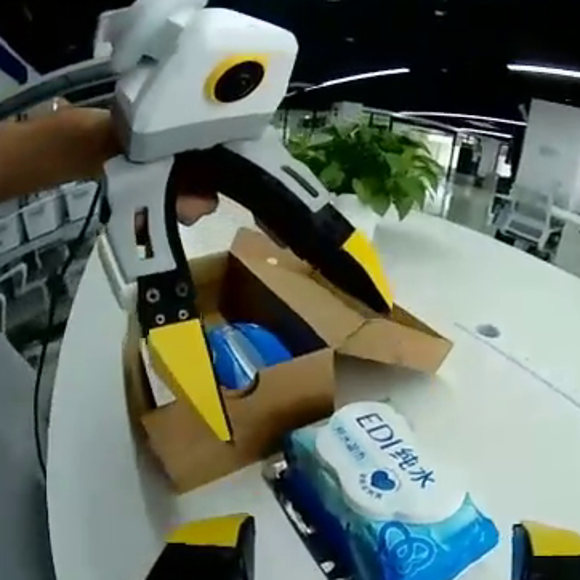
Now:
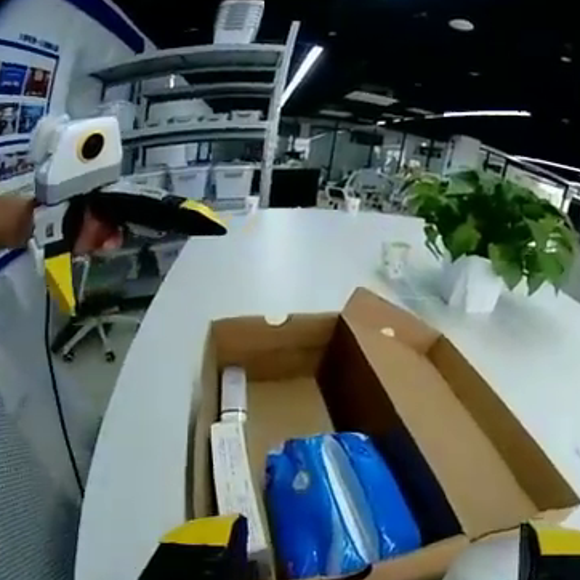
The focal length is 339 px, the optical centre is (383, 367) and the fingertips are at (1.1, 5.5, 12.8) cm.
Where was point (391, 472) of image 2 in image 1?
[278, 339]
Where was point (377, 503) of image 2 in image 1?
[267, 353]
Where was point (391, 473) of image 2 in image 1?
[279, 339]
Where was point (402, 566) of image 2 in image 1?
[285, 380]
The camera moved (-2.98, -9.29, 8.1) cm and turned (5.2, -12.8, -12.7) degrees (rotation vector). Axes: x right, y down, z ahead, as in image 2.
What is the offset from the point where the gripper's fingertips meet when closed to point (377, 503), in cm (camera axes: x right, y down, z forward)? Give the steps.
In image 1: (267, 353)
Lens distortion: too large to triangulate
Estimated depth ≈ 22.3 cm
Right of the camera ≈ -0.4 cm
Down from the camera ≈ 9.5 cm
Offset = (right, down, depth) − fingertips = (-0.4, 9.5, 22.3) − (1.1, 5.5, 12.8) = (-1.5, 4.0, 9.5) cm
Between the fingers? no
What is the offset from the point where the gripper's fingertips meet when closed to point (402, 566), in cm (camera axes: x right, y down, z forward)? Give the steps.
In image 1: (285, 380)
Lens distortion: too large to triangulate
Estimated depth ≈ 16.5 cm
Right of the camera ≈ 1.1 cm
Down from the camera ≈ 11.1 cm
Offset = (right, down, depth) − fingertips = (1.1, 11.1, 16.5) − (1.1, 5.5, 12.8) = (0.0, 5.6, 3.7) cm
Between the fingers? no
